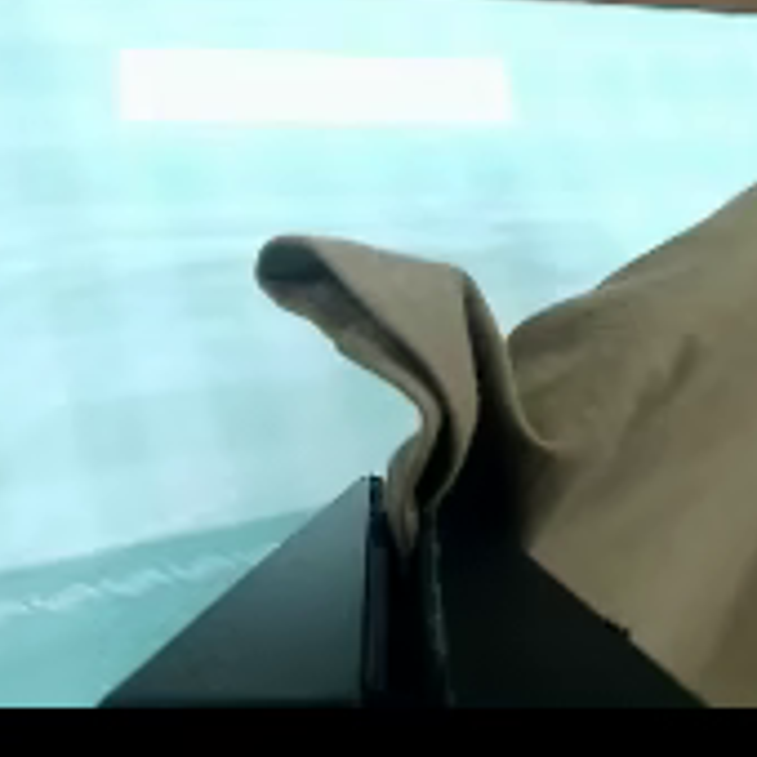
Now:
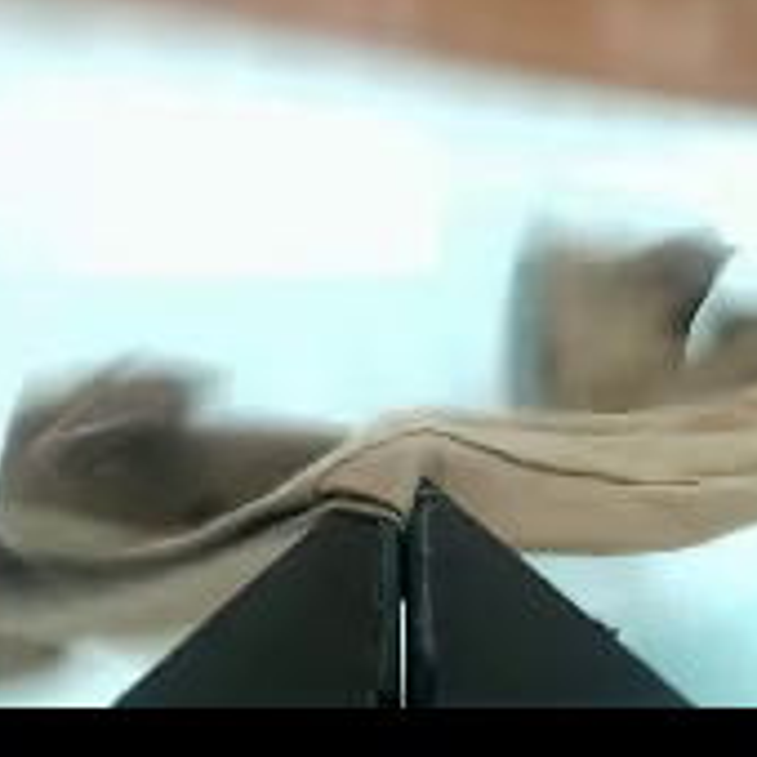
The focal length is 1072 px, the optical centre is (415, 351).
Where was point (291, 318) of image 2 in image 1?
[245, 145]
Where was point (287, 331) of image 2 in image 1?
[240, 158]
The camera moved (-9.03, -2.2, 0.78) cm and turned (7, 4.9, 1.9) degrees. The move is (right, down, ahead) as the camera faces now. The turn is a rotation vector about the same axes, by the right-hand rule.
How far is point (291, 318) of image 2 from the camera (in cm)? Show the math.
Match in image 1: (245, 145)
Lens distortion: small
Without the rotation = (245, 145) rotated by (-7, -4.9, -1.9) degrees = (148, 283)
Shift in x = 148 - 291 = -143 px
Pixels from centre = 148 - 415 = -267 px
Depth = (focal length * move right - pixels from centre * move ahead) / shift = (1072 * (-9.03) - (-267) * 0.78) / (-143) = (-9680.16 - (-208.26)) / (-143) = -9471.9 / (-143) = 66.2 cm
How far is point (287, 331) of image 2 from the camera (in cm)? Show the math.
Match in image 1: (240, 158)
Lens distortion: small
Without the rotation = (240, 158) rotated by (-7, -4.9, -1.9) degrees = (143, 296)
Shift in x = 143 - 287 = -144 px
Pixels from centre = 143 - 415 = -272 px
Depth = (focal length * move right - pixels from centre * move ahead) / shift = (1072 * (-9.03) - (-272) * 0.78) / (-144) = (-9680.16 - (-212.16)) / (-144) = -9468 / (-144) = 65.8 cm
